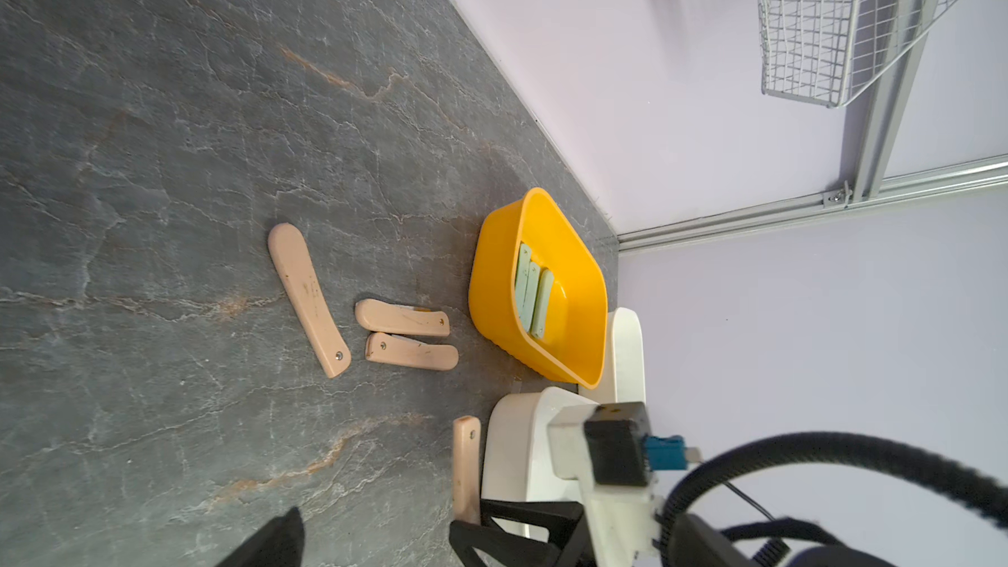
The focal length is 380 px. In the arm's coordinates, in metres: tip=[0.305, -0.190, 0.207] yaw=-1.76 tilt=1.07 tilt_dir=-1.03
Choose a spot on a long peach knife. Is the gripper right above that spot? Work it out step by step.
Long peach knife: at (288, 249)
Going straight down, the gripper lands at: (194, 458)
Gap right in the picture ≈ 0.035 m
Gap up in the picture ≈ 0.118 m
Picture right, in the arm's axes = (cos(yaw), sin(yaw)) = (cos(-1.76), sin(-1.76)) = (-0.188, -0.982)
Picture up, in the arm's axes = (-sin(yaw), cos(yaw)) = (0.982, -0.188)
Move = gap right · picture right + gap up · picture up = 0.035 · (-0.188, -0.982) + 0.118 · (0.982, -0.188) = (0.109, -0.057) m
Target = tip + move = (0.305, -0.190) + (0.109, -0.057) = (0.414, -0.247) m
Length of the move = √(0.109² + (-0.057)²) = 0.123 m
Lined up (within 0.02 m)? 0.123 ≥ 0.02, so no
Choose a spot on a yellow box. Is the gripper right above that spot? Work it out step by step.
Yellow box: at (546, 235)
Going straight down, the gripper lands at: (194, 458)
Gap right in the picture ≈ 0.338 m
Gap up in the picture ≈ 0.212 m
Picture right, in the arm's axes = (cos(yaw), sin(yaw)) = (cos(-1.76), sin(-1.76)) = (-0.188, -0.982)
Picture up, in the arm's axes = (-sin(yaw), cos(yaw)) = (0.982, -0.188)
Move = gap right · picture right + gap up · picture up = 0.338 · (-0.188, -0.982) + 0.212 · (0.982, -0.188) = (0.145, -0.372) m
Target = tip + move = (0.305, -0.190) + (0.145, -0.372) = (0.450, -0.562) m
Length of the move = √(0.145² + (-0.372)²) = 0.399 m
Lined up (within 0.02 m)? 0.399 ≥ 0.02, so no
